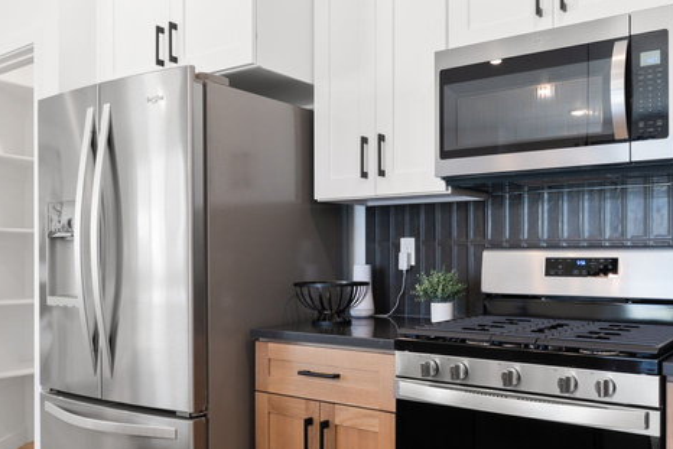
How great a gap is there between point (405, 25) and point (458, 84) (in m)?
0.39

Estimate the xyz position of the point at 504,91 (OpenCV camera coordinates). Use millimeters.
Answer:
(537, -418, 2064)

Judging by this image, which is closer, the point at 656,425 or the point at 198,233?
the point at 656,425

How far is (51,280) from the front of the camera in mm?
2808

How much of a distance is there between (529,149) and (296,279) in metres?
1.08

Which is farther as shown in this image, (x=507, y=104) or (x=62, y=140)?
(x=62, y=140)

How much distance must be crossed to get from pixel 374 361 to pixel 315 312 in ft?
1.83

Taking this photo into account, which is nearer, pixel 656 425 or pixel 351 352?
pixel 656 425

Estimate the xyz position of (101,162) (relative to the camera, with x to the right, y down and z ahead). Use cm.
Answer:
(-80, -21, 254)

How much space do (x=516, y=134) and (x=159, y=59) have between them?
5.07 feet

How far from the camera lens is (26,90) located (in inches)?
172

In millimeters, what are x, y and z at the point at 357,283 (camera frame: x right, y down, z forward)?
(93, 228, 2556)

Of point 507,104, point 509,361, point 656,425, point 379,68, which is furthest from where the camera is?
point 379,68

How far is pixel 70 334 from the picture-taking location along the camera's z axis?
2680 millimetres

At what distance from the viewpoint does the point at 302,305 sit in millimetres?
2629

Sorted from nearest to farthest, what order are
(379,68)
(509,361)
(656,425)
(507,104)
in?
(656,425)
(509,361)
(507,104)
(379,68)

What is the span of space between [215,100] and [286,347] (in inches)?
34.1

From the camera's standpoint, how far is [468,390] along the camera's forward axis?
70.6 inches

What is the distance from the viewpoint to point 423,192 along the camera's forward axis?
7.79ft

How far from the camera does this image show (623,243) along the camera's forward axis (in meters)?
2.11

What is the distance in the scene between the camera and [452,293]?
2.39 m

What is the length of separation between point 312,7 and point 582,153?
1.34 metres

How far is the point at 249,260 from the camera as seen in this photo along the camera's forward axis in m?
2.46
